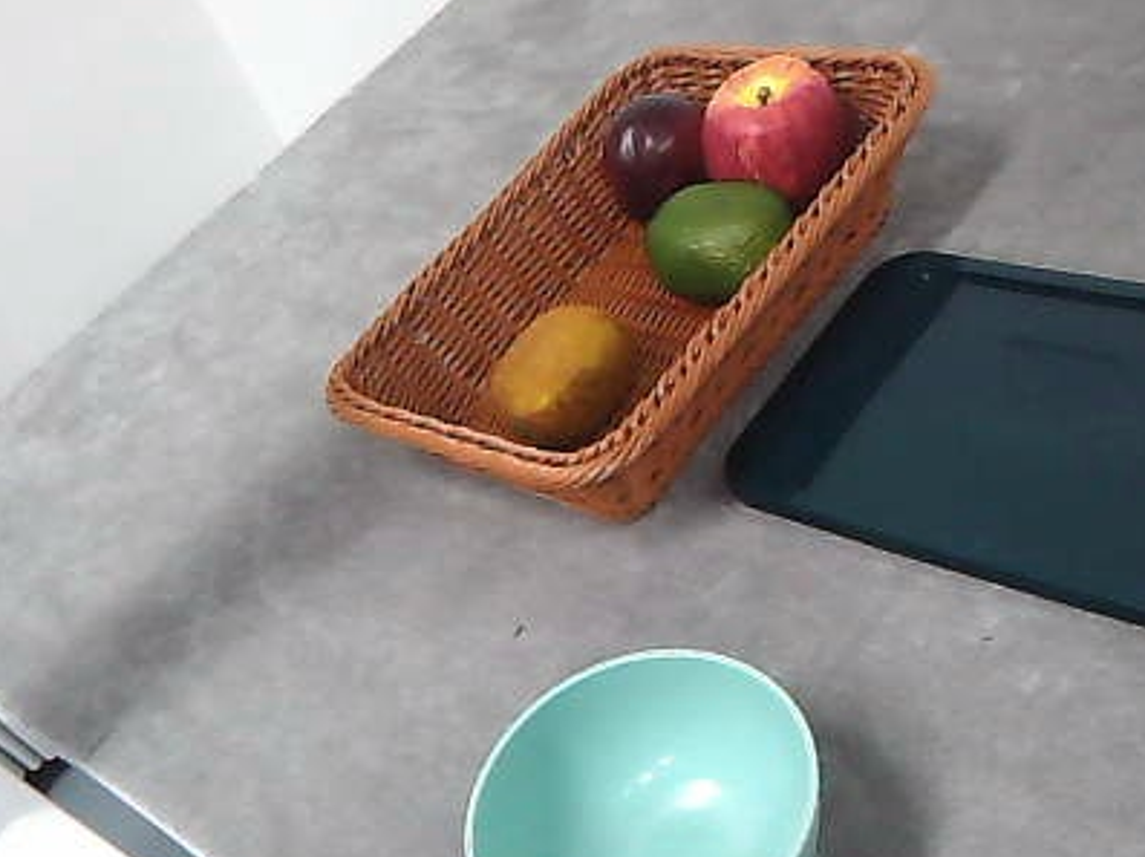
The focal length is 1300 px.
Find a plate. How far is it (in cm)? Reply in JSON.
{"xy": [1134, 442], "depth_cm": 50.7}
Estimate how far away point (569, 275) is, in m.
0.692
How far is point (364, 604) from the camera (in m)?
0.607
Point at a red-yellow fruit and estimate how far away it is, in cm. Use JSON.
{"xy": [780, 122], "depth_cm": 60.8}
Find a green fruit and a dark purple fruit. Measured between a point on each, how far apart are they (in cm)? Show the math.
Green fruit: at (719, 238), depth: about 59.7 cm
Dark purple fruit: at (661, 145), depth: about 65.0 cm
Offset in the image plane: about 6.6 cm
Depth offset = 65.0 - 59.7 = 5.3 cm
Distance = sqrt(offset in the image plane^2 + depth offset^2) = sqrt(6.6^2 + 5.3^2) = 8.5 cm
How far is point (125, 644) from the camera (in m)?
0.648
